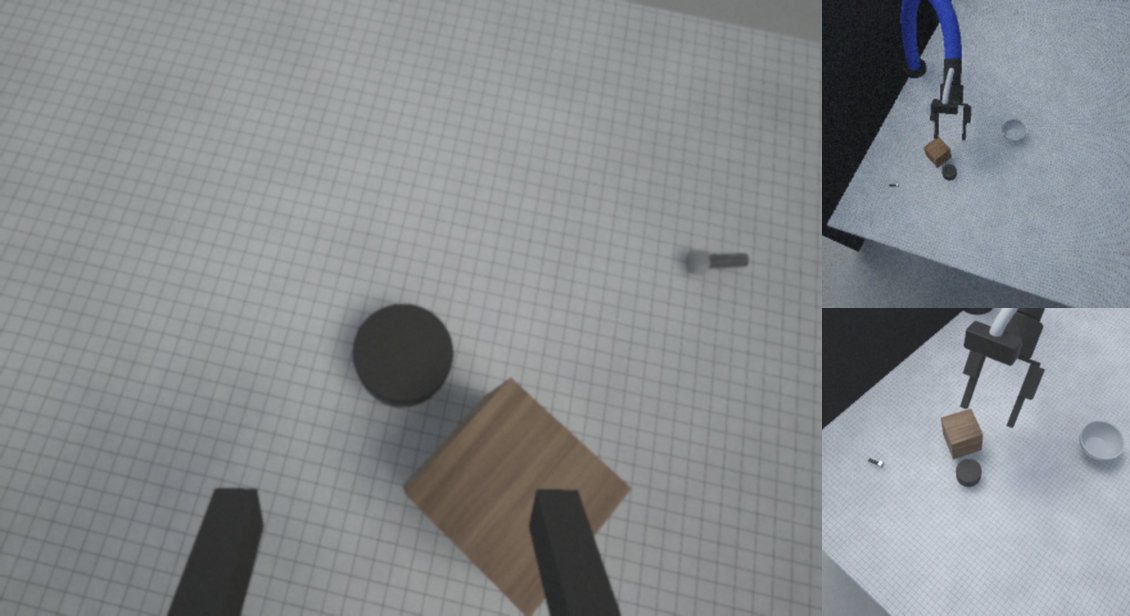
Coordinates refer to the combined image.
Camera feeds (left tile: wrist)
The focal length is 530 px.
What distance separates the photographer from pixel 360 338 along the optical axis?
9.46 inches

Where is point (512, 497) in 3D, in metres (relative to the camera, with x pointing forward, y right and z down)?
(0.190, 0.037, 0.068)

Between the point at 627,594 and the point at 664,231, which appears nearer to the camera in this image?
the point at 627,594

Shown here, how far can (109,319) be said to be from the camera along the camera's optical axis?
0.263 metres

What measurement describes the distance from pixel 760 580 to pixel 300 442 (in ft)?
0.713

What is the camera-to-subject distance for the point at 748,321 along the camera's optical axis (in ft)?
0.895

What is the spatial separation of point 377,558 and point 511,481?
0.084 metres

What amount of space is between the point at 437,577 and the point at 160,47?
0.322m

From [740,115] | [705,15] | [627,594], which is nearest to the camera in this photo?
[627,594]

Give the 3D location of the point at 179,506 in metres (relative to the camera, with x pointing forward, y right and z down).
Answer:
(0.240, -0.105, 0.090)

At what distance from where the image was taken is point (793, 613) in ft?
0.773

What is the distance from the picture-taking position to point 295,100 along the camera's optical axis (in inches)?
11.84

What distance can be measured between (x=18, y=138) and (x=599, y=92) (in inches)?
12.82

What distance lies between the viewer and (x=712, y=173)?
0.971 feet

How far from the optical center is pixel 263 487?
24.3 centimetres

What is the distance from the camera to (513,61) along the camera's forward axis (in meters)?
0.313

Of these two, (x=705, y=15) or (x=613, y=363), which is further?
(x=705, y=15)
